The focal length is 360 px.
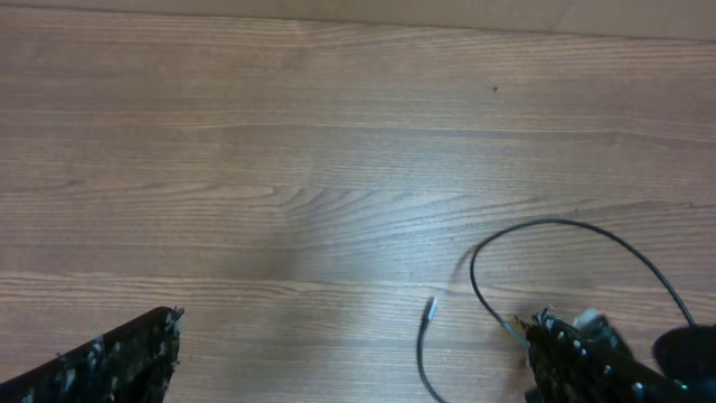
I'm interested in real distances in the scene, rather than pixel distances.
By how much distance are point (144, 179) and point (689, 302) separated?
2.458 feet

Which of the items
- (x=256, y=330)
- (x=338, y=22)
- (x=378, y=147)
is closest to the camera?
(x=256, y=330)

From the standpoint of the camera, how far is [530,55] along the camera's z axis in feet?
1.781

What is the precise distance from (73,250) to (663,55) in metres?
0.889

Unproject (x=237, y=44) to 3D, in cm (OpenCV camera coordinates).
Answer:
(-17.8, -23.1, 52.7)

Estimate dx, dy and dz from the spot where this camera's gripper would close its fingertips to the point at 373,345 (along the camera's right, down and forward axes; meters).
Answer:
(0.017, 0.145, 0.361)

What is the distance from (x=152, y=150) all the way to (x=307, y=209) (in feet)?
0.745

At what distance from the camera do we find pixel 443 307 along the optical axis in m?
0.469

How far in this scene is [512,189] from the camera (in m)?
0.503

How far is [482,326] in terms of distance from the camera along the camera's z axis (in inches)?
18.35

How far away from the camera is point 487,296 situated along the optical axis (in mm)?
473

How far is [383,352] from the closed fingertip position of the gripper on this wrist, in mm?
392

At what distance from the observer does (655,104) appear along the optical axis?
1.759 ft

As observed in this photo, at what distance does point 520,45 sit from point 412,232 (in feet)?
1.091

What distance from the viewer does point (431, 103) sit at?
0.522m

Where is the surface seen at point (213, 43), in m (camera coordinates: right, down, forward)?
(-0.214, -0.233, 0.526)

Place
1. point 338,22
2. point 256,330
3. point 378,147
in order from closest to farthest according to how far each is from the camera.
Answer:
1. point 256,330
2. point 378,147
3. point 338,22

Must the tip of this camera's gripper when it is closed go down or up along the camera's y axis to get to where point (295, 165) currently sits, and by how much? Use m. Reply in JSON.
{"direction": "up", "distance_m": 0.085}

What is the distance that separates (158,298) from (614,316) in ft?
1.944

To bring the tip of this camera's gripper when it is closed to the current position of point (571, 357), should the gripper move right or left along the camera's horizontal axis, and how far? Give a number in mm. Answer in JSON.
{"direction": "right", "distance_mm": 46}

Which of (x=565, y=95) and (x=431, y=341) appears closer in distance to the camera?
(x=431, y=341)

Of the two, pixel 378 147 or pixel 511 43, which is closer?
pixel 378 147

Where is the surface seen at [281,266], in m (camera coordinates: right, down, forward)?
(-0.101, 0.083, 0.470)

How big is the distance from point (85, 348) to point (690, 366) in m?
0.356

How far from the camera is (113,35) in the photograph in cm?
52.2

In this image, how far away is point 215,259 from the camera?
1.536 feet

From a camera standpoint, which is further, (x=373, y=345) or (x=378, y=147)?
(x=378, y=147)
